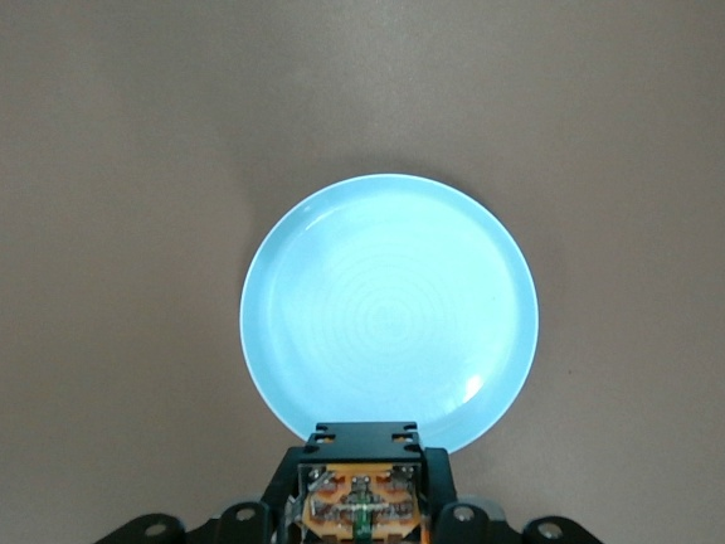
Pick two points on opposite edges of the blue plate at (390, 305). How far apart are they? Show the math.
True size ~ 18.5 cm
Opposite edges: (242, 295), (536, 323)
Size in the image = sqrt((536 - 242)**2 + (323 - 295)**2) = 295 px
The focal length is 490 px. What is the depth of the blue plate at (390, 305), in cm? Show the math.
Depth = focal length * true size / size in the image = 490 * 18.5 / 295 = 30.7 cm
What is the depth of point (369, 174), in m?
0.307
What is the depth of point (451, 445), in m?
0.321
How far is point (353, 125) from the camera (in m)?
0.301
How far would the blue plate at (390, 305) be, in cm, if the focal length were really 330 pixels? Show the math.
Depth = focal length * true size / size in the image = 330 * 18.5 / 295 = 20.7 cm
